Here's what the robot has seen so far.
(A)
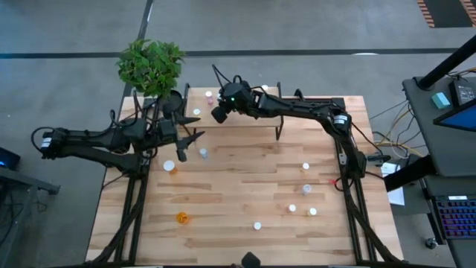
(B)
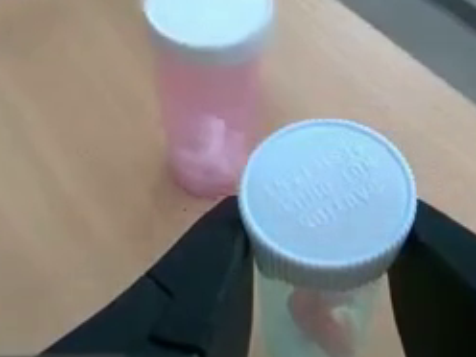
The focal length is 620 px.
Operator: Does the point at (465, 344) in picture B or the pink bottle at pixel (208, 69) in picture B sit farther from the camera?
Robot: The pink bottle at pixel (208, 69) in picture B.
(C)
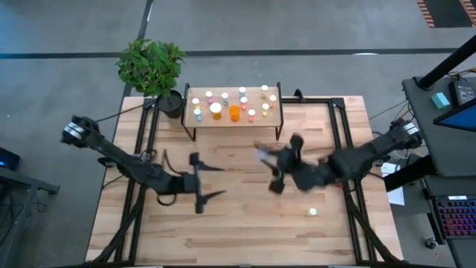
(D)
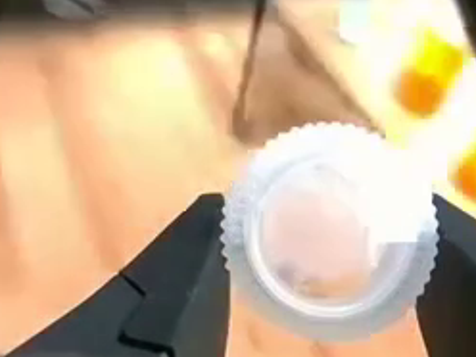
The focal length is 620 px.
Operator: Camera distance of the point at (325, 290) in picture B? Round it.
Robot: 9cm.
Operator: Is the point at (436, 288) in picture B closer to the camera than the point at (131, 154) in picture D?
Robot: Yes.
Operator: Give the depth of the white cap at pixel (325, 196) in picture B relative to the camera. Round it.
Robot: 9cm.
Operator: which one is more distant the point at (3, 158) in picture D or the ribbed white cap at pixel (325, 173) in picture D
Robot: The point at (3, 158) in picture D.
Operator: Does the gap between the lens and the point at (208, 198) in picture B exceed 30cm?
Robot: No.
